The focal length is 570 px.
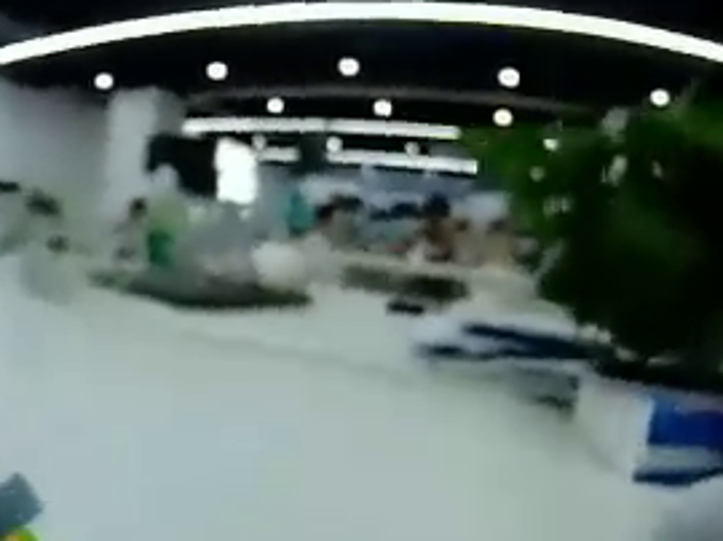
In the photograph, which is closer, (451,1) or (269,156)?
(451,1)

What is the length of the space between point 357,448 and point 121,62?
5.710 m

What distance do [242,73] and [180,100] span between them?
2.378 feet

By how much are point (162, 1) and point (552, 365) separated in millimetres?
4529

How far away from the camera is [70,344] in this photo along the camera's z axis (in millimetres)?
463

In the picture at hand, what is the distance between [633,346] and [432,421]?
158 millimetres

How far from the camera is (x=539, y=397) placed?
0.482m

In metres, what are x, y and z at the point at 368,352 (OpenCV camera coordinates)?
(0.008, 0.085, 0.601)

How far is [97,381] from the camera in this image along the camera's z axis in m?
0.364

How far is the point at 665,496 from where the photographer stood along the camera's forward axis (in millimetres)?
283

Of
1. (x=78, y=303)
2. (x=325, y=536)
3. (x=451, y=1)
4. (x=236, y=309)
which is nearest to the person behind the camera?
(x=325, y=536)

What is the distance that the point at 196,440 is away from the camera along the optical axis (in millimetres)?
289

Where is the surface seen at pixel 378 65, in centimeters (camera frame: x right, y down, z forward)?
(25.5, -202.2, 543.7)

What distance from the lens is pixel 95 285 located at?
88.0 cm

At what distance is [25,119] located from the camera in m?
4.761

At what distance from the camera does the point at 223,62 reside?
525.4 centimetres

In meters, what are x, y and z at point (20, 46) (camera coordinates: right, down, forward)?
(-2.938, -2.172, 4.246)

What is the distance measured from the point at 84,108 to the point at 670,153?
6173 millimetres

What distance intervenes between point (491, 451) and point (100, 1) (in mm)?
4822

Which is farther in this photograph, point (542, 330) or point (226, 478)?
point (542, 330)

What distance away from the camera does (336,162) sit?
5394 mm

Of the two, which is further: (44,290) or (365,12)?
(365,12)

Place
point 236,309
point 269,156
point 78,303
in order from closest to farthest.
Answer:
point 78,303 → point 236,309 → point 269,156
